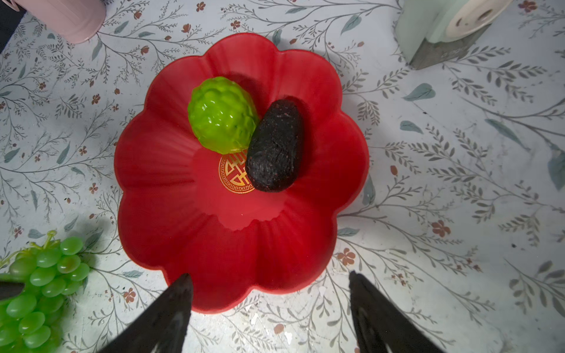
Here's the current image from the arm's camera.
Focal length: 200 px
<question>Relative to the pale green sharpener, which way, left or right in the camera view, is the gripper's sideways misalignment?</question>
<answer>Left</answer>
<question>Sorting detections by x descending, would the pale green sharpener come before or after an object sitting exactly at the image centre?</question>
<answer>Before</answer>
